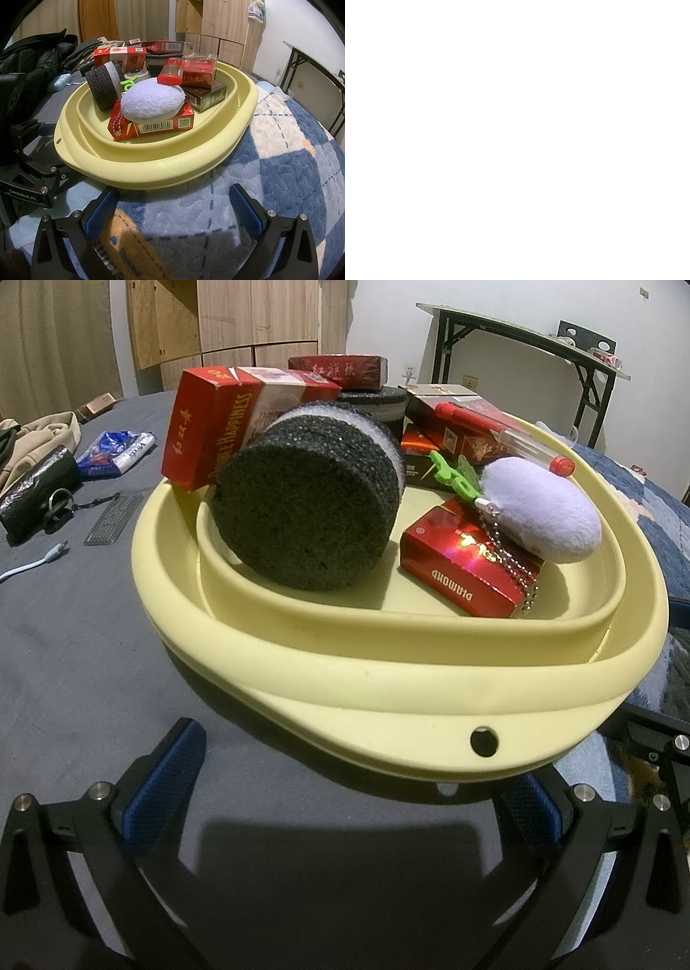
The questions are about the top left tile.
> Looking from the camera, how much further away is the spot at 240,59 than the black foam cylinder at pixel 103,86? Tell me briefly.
107.3 cm farther.
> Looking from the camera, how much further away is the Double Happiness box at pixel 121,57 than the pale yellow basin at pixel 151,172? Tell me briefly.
8.9 cm farther.
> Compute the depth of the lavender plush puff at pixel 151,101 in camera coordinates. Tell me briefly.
Looks like 9.5 cm.
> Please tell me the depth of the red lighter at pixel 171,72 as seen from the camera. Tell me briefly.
The depth is 10.8 cm.
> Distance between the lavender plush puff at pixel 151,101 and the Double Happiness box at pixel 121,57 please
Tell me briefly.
About 14.4 cm, straight-line.
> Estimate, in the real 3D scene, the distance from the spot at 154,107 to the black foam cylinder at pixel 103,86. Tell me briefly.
Roughly 9.2 cm.
